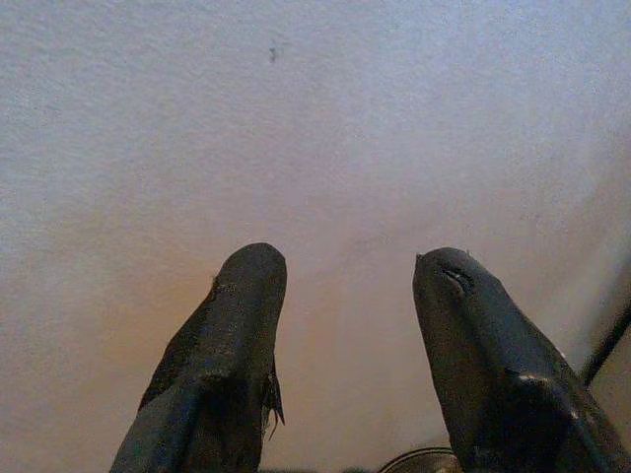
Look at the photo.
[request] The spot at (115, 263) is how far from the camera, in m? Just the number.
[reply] 0.181
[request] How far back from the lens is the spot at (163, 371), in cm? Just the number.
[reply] 6.3
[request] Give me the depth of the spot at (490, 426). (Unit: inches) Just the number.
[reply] 2.5
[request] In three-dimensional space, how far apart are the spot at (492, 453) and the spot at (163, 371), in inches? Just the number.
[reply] 2.1
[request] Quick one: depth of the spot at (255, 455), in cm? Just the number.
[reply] 7.3
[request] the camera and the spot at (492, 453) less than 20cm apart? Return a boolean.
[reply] true
